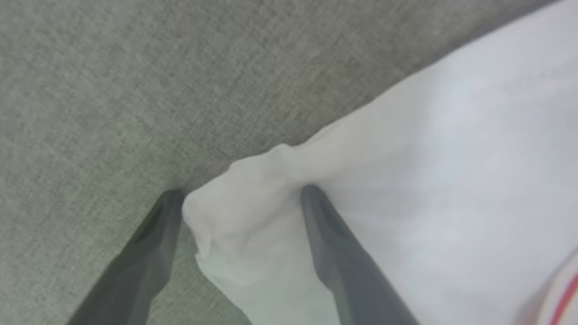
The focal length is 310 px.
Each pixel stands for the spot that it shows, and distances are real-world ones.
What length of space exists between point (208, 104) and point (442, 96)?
79 millimetres

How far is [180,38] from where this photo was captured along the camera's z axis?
93mm

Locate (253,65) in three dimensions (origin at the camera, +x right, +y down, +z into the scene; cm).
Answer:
(-1.1, -3.1, 9.7)

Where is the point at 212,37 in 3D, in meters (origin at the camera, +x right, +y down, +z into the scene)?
(-0.024, -0.039, 0.094)

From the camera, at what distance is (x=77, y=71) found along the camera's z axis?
0.10 meters

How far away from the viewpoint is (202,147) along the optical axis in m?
0.10

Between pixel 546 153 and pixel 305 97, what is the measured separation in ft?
0.27

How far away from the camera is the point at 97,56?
0.09 m

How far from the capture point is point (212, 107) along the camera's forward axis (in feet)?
0.33

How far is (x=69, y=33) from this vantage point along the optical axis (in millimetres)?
90

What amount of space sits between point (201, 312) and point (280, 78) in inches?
3.67

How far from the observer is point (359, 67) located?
0.10 metres

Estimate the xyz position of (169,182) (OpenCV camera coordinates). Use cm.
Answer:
(-4.3, 0.7, 10.7)

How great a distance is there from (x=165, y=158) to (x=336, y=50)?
6.7 centimetres

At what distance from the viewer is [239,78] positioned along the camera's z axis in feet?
0.32

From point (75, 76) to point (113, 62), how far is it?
1.4 cm

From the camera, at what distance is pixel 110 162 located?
0.10 metres
